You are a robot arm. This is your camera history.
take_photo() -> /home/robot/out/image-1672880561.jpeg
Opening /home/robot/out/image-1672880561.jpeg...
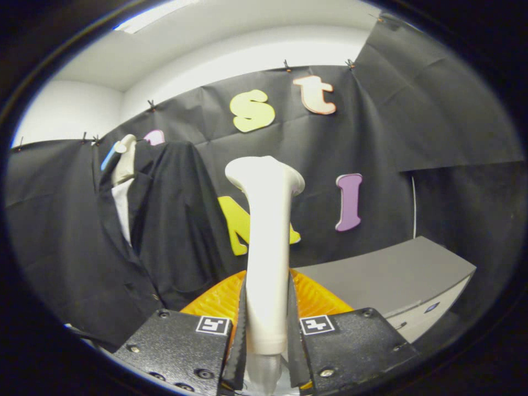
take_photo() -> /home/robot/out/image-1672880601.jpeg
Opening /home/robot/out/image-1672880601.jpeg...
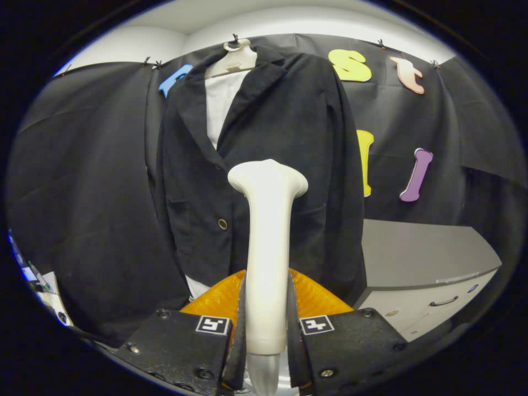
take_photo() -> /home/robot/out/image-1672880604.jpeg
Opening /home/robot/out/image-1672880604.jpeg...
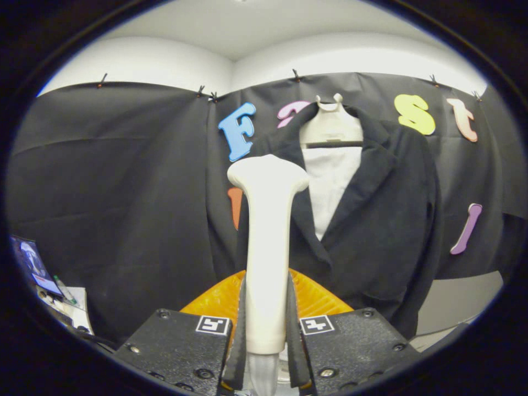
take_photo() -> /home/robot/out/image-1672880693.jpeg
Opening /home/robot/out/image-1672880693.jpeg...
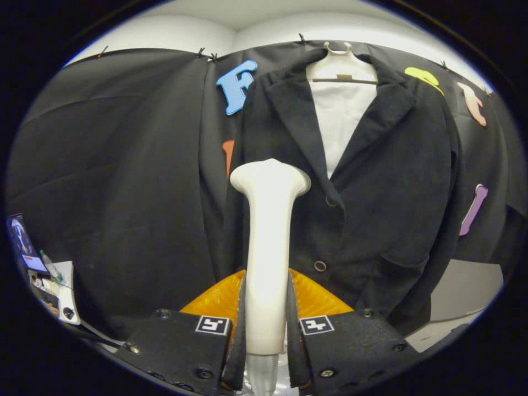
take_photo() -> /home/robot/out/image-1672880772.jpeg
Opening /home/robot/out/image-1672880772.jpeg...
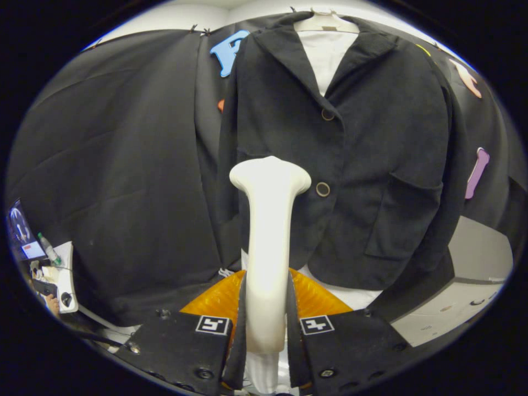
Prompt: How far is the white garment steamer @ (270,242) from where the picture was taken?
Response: 5.0 inches

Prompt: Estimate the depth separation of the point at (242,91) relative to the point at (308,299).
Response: 7.9 inches

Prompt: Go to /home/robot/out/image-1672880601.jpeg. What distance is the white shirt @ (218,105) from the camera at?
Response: 11.2 inches

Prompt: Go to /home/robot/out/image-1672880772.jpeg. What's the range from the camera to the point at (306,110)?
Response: 8.9 inches

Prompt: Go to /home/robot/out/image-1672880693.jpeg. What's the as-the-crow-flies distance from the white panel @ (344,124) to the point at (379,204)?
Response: 5.5 inches

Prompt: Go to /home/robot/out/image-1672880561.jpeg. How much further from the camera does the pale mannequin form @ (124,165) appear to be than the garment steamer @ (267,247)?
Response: 9.5 inches

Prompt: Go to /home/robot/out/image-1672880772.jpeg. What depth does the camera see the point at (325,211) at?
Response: 10.4 inches

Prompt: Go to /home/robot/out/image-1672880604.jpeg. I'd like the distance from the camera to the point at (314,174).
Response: 12.5 inches

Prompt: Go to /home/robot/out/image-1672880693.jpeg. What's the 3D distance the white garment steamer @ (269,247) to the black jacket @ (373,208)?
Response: 6.8 inches

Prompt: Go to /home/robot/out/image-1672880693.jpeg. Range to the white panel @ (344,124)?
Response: 8.6 inches

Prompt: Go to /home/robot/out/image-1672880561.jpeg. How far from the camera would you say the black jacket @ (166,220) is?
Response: 12.6 inches

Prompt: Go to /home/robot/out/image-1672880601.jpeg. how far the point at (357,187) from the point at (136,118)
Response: 44.1 inches

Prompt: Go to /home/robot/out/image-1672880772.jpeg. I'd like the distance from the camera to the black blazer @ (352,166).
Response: 8.5 inches

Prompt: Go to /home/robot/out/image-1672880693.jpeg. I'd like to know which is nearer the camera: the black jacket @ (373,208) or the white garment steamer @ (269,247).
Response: the white garment steamer

